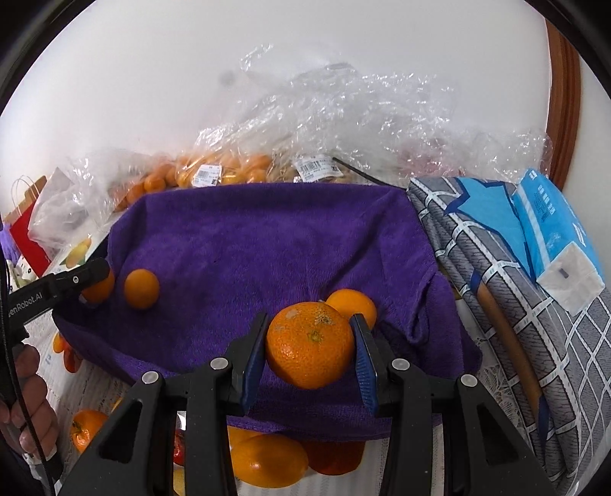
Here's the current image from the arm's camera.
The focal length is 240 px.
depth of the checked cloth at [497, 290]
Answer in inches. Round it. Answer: 5 in
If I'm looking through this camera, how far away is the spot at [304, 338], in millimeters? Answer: 90 mm
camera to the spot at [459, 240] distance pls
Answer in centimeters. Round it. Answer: 15 cm
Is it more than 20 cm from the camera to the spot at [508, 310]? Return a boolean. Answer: false
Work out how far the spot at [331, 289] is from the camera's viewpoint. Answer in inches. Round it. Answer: 7 in
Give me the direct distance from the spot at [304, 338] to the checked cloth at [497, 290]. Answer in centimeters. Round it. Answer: 13 cm
